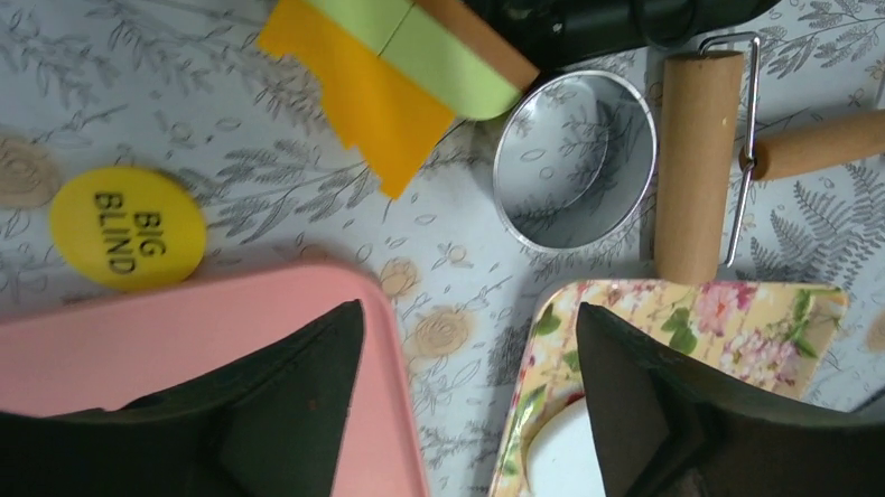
Relative to the wooden rolling pin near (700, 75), is steering to the left a move away from or toward it? Format: JSON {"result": "away from"}
To separate the wooden double roller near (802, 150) from the gripper, is it good advice to move the wooden double roller toward the camera image's right? Format: JSON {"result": "yes"}
If the arm jogs its gripper a bit to the right in the camera image, does that move it toward or away from the wooden double roller? Format: JSON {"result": "toward"}
Were the photo reflected across its vertical midline, where would the wooden rolling pin end up, right or left? Format: JSON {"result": "left"}
Pulling a blind down over this picture from the top, which disappears first: the wooden double roller or the wooden rolling pin? Format: JSON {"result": "the wooden rolling pin"}
